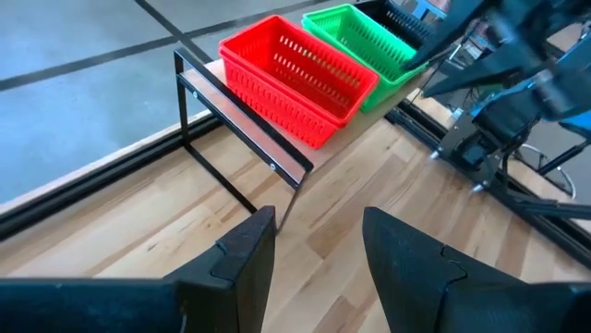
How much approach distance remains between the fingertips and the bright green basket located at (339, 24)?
411 mm
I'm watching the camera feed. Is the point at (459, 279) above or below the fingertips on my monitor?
below
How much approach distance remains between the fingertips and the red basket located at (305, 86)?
292 mm
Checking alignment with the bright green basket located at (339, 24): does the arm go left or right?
right
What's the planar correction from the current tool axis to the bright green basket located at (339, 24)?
53 mm to the right; 108 mm up
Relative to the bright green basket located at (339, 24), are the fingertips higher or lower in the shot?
lower
